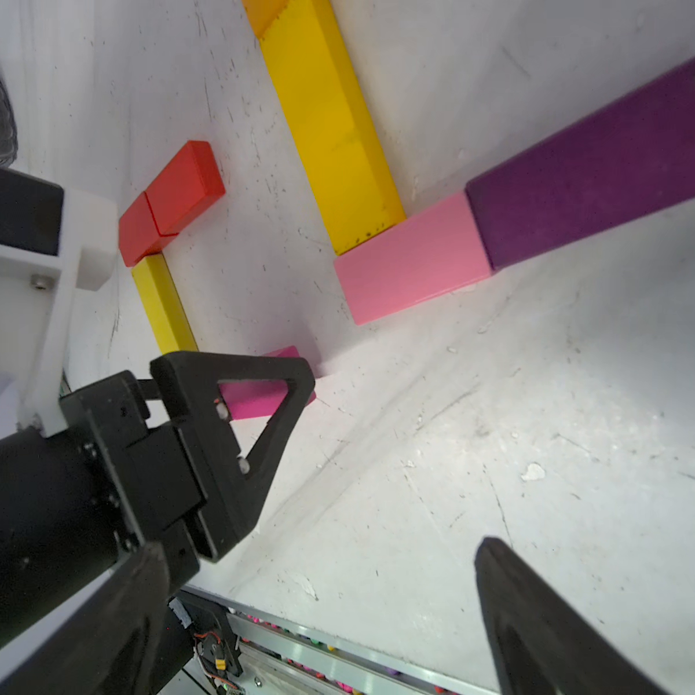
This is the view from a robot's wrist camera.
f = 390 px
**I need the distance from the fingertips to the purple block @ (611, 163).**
12.2 cm

